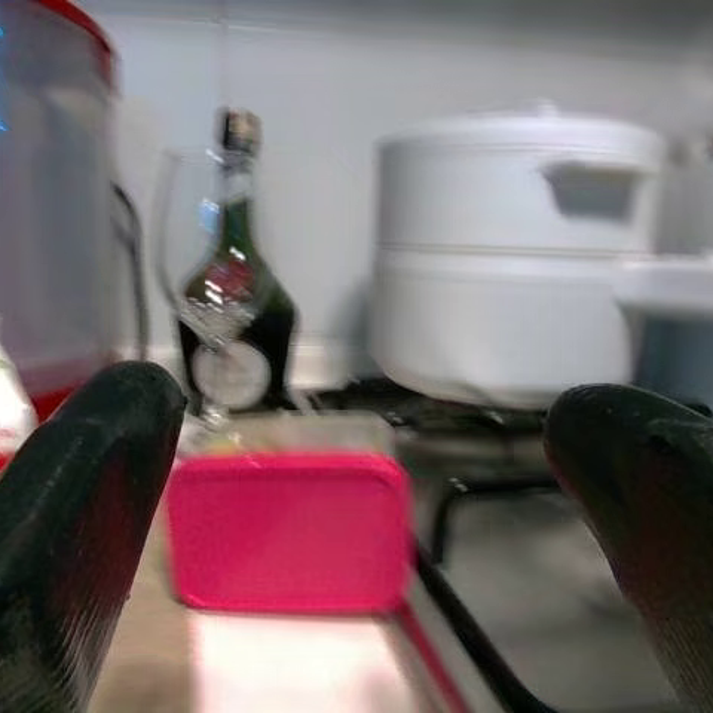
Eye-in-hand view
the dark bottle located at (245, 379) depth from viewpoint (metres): 0.46
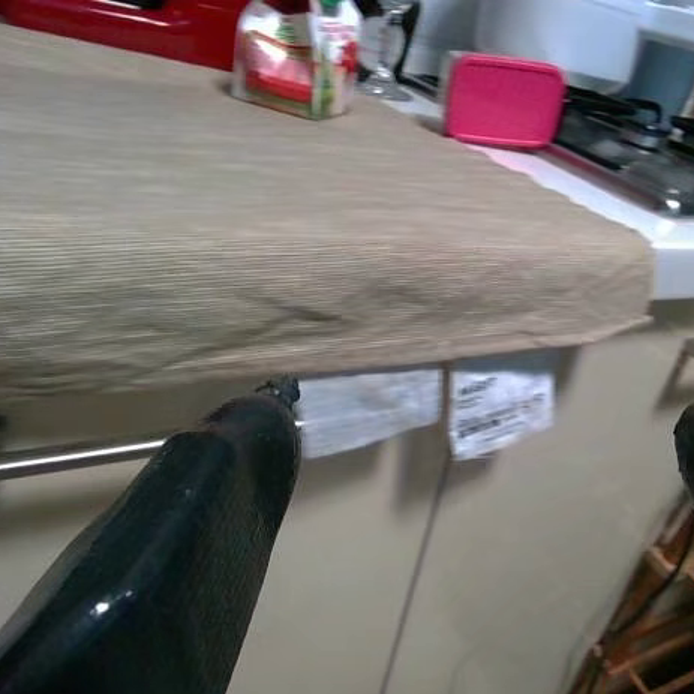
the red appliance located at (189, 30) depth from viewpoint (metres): 0.47
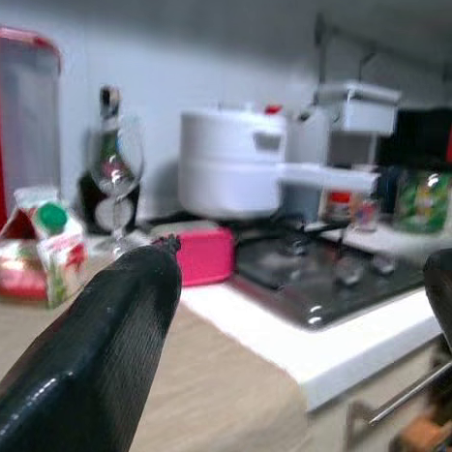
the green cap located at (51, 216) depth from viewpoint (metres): 0.40
